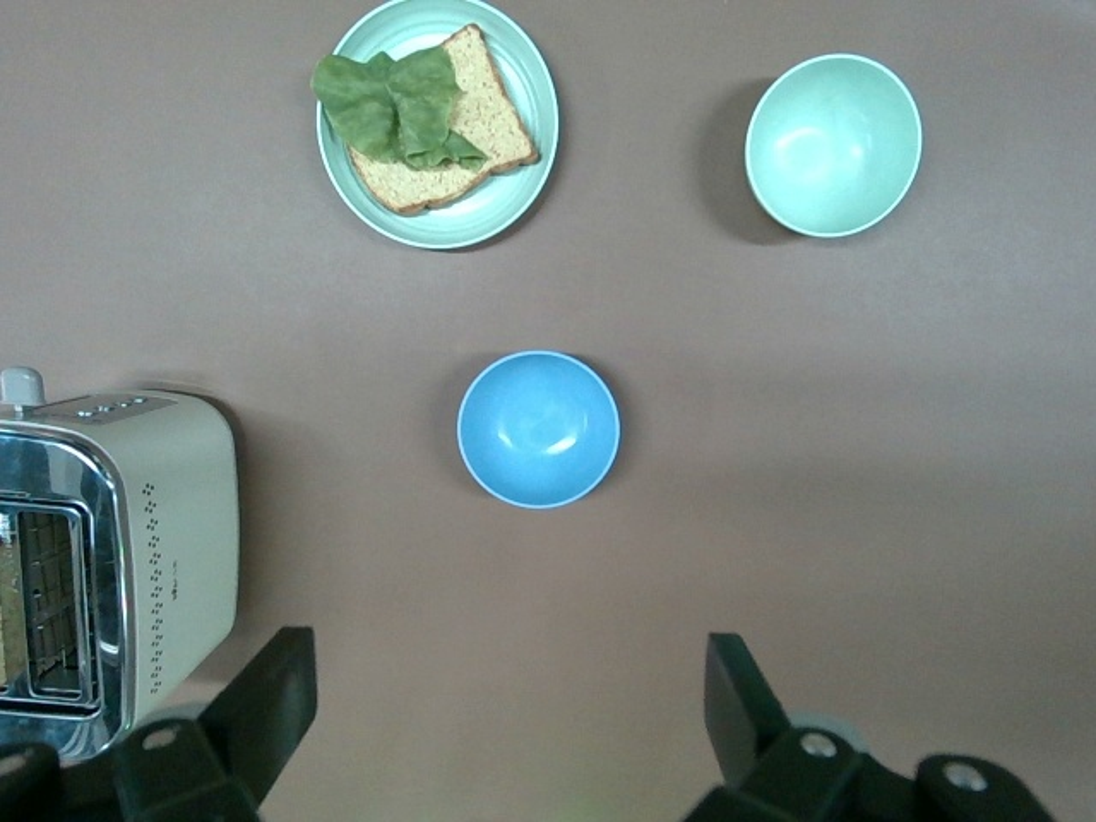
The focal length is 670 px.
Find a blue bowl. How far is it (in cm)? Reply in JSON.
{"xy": [538, 420], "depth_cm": 59.8}
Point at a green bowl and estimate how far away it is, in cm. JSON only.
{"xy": [834, 129], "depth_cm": 54.4}
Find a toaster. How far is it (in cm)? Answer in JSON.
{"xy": [120, 497], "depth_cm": 45.2}
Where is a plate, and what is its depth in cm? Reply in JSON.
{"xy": [401, 26], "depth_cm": 53.9}
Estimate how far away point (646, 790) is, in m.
0.672
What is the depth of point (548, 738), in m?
0.665
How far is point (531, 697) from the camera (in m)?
0.657
